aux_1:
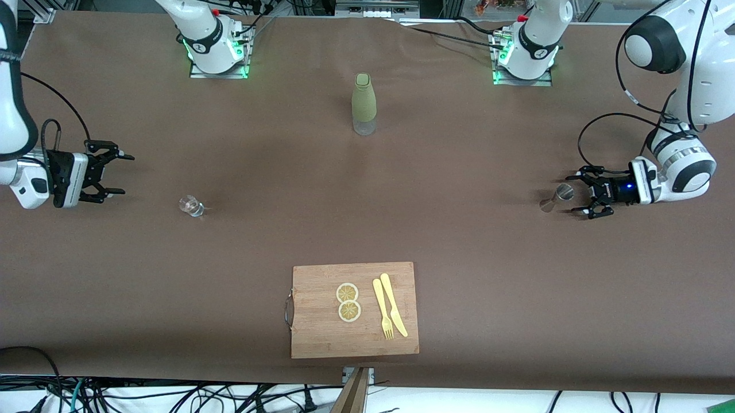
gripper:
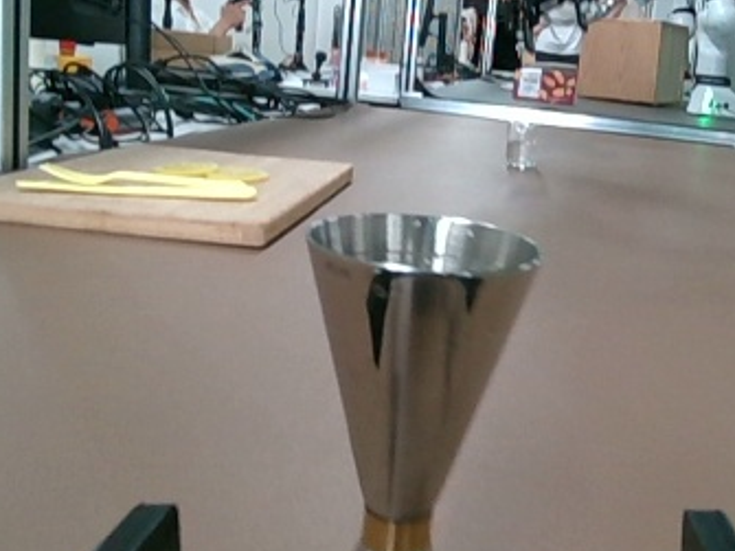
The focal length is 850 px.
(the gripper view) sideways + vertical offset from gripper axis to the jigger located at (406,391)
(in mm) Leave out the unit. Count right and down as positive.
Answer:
(-5, -28)
